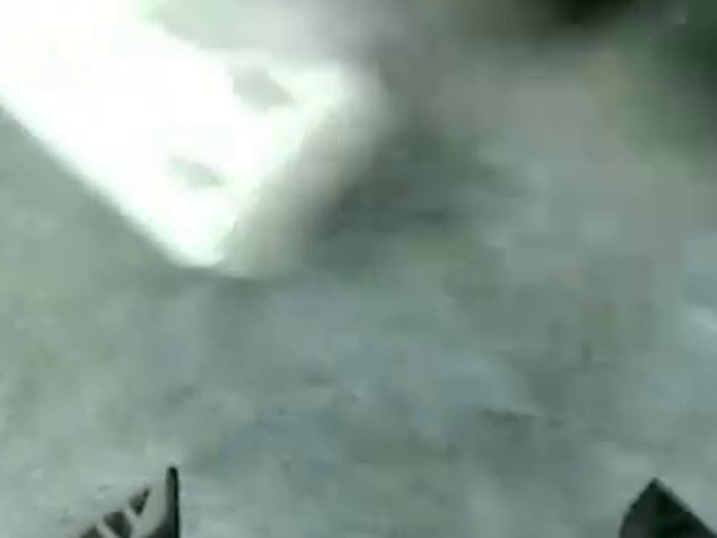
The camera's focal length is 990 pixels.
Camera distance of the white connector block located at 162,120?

109 millimeters

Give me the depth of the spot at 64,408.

115 millimeters

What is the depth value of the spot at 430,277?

115 millimeters

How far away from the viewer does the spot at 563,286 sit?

116 millimeters

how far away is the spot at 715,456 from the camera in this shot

119 millimeters

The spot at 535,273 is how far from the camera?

115 millimeters

